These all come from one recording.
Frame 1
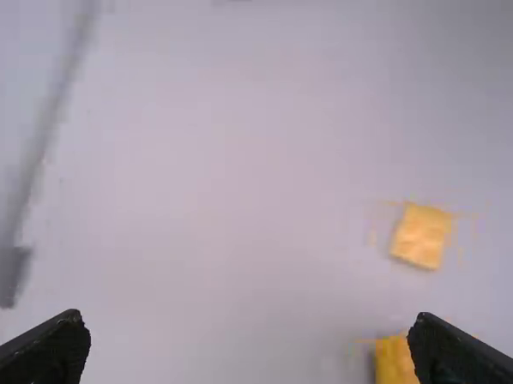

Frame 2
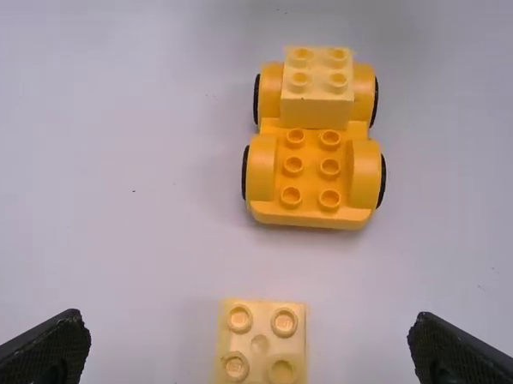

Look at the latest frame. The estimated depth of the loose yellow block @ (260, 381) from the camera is 112 mm.
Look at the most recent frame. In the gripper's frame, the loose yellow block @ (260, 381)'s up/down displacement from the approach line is 28 mm down.
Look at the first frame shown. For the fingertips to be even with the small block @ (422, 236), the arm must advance 144 mm.
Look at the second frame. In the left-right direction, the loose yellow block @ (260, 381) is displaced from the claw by 4 mm to the right.
